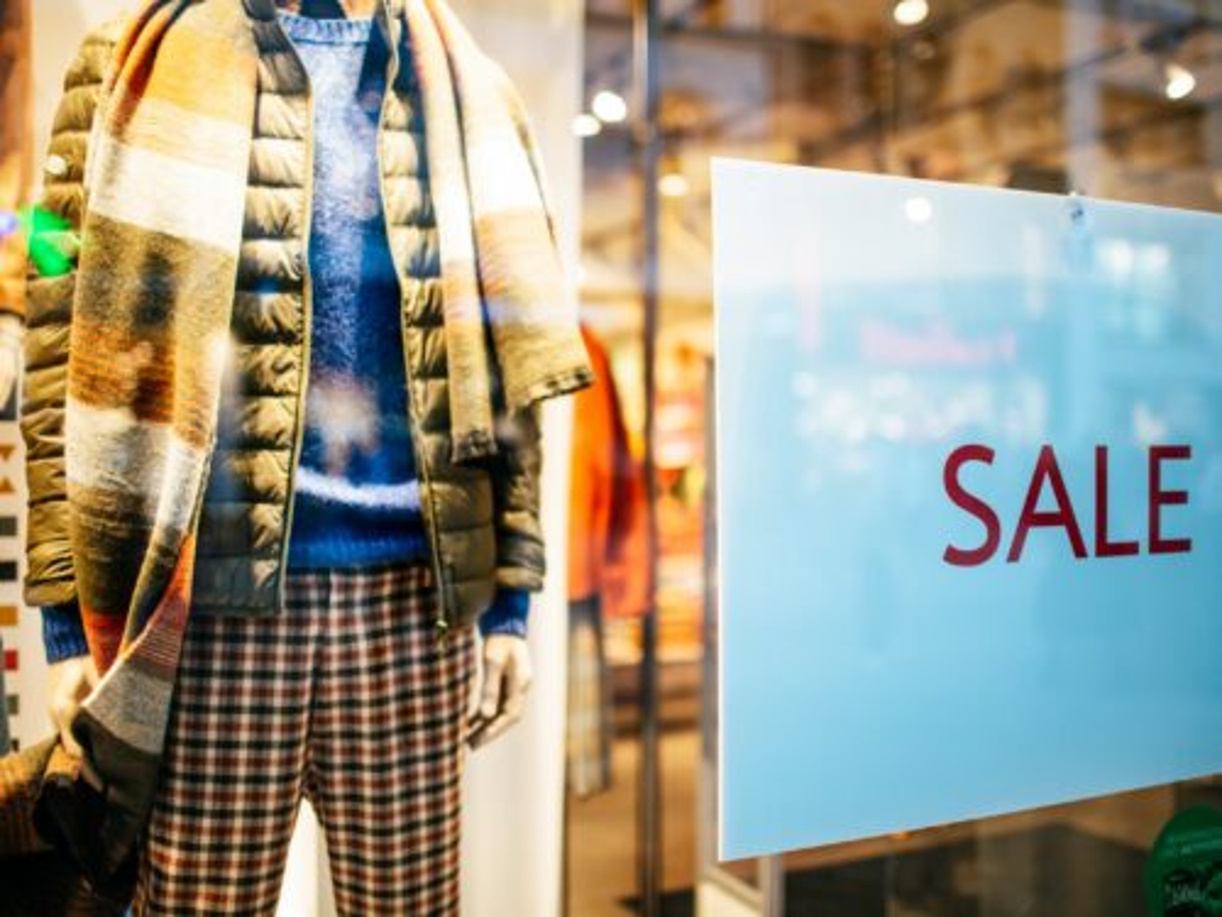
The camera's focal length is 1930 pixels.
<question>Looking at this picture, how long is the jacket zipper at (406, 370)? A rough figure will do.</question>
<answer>68 centimeters</answer>
